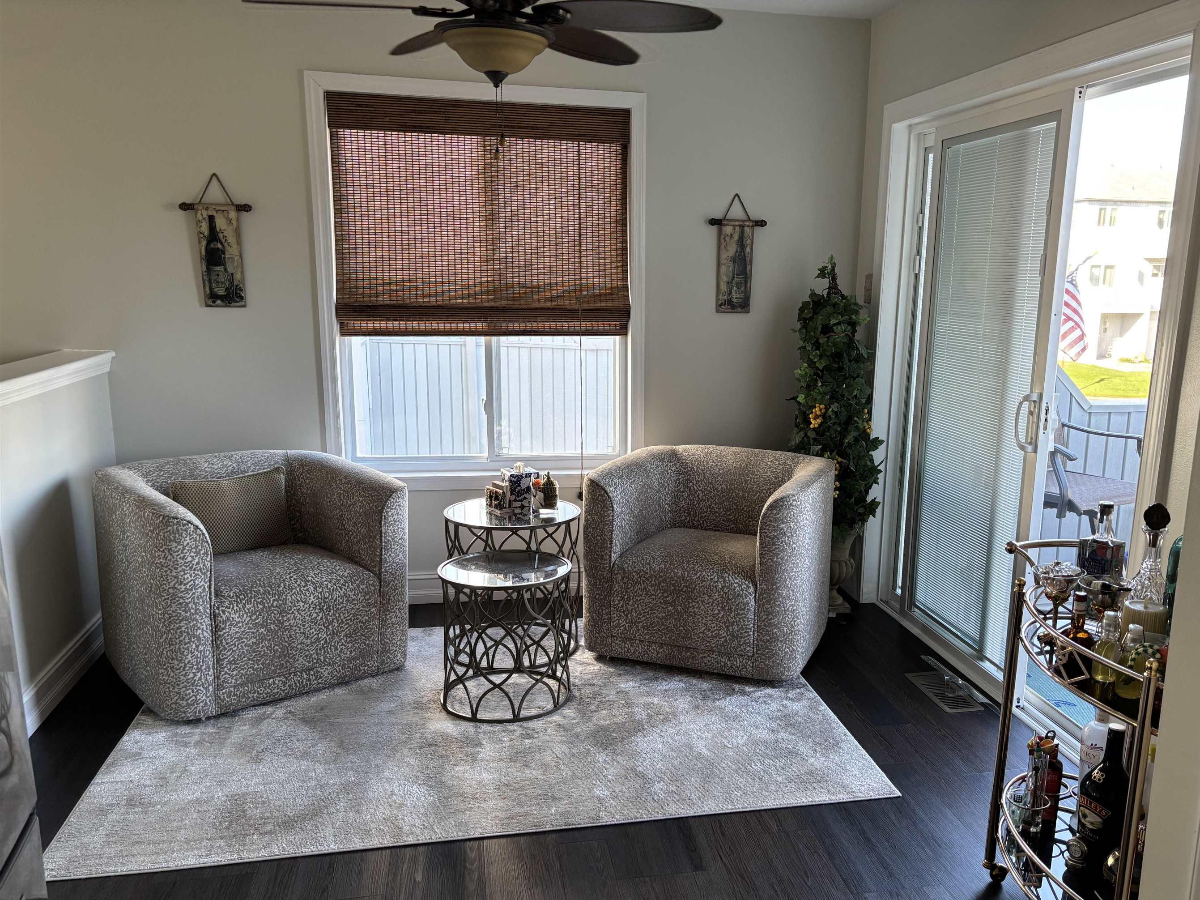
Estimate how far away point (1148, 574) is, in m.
2.25
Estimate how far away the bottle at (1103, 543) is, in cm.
234.1
